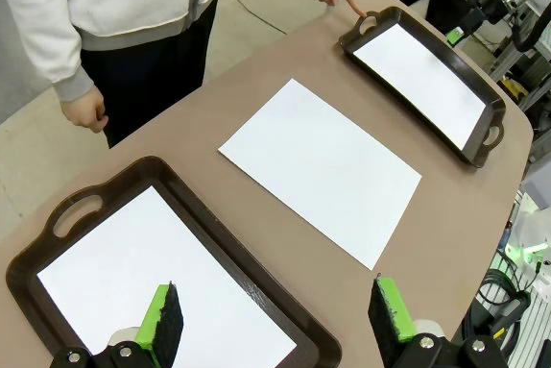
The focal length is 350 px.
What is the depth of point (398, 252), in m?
0.52
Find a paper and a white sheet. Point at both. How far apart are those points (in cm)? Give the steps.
Paper: at (308, 155), depth: about 55.6 cm
White sheet: at (395, 55), depth: about 70.7 cm
Gap in the image plane: about 32.9 cm
Depth gap = 70.7 - 55.6 = 15.1 cm
Distance = sqrt(gap in the image plane^2 + depth gap^2) = sqrt(32.9^2 + 15.1^2) = 36.2 cm
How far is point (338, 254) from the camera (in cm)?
49.8
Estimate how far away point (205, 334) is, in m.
0.41
